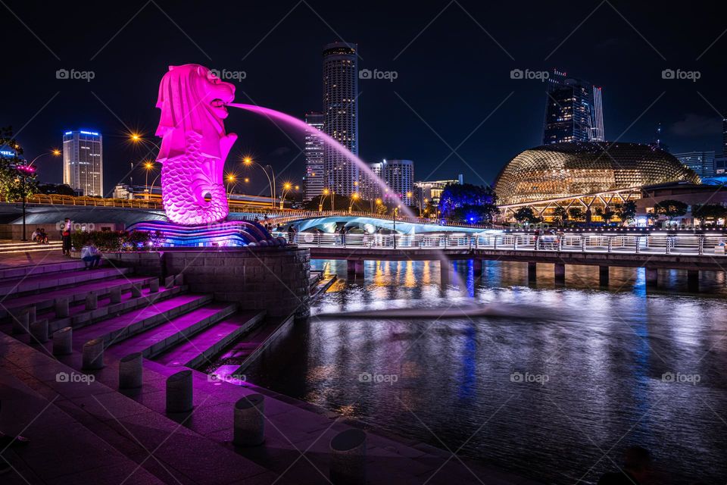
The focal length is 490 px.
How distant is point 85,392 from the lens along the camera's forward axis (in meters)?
7.31

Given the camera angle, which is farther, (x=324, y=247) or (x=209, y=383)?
(x=324, y=247)

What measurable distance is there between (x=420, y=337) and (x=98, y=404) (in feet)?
42.2

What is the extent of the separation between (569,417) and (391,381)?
14.2 feet

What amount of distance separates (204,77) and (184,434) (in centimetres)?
1935

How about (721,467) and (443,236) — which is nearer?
(721,467)

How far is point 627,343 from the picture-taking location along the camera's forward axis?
17266 mm

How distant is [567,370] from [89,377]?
12.1 meters

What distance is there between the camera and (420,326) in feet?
67.4

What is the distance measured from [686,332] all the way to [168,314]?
19.0 meters

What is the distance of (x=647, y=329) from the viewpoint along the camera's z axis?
19.6 m

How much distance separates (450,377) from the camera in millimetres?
13148

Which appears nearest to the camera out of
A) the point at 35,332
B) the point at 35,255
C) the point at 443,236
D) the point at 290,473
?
the point at 290,473

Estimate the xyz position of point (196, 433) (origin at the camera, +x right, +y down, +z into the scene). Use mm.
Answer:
(-2144, 2455, 6262)

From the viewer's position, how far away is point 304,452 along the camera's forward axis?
6.16m

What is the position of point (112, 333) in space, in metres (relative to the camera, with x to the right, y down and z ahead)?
(-5.59, 2.01, 10.85)

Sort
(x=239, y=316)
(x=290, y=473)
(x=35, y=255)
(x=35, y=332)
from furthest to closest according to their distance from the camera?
1. (x=35, y=255)
2. (x=239, y=316)
3. (x=35, y=332)
4. (x=290, y=473)

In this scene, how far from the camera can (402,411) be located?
10.3 m

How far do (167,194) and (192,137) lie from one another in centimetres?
279

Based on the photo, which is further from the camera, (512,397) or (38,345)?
(512,397)

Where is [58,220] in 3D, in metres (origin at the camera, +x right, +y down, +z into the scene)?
(-34.38, -2.52, 55.00)

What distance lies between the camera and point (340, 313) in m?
23.2

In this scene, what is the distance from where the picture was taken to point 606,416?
10.4 metres
